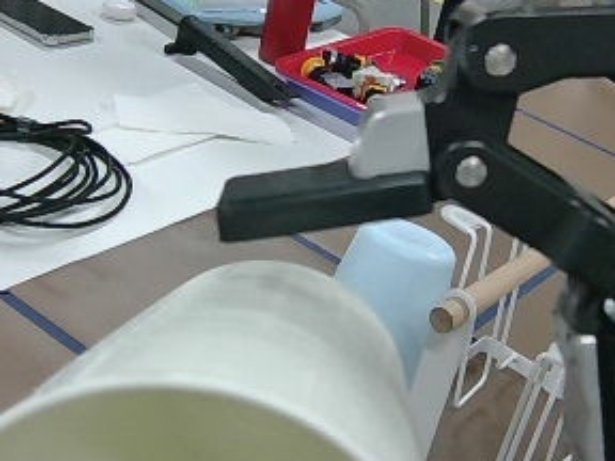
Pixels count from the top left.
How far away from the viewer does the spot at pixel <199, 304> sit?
about 17.9 centimetres
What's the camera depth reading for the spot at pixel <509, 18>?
about 15.5 centimetres
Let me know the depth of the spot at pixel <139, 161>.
about 106.4 centimetres
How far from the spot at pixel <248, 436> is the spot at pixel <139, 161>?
about 87.4 centimetres
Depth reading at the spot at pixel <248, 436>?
about 21.4 centimetres
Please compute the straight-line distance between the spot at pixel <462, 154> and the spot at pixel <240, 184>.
about 3.8 centimetres
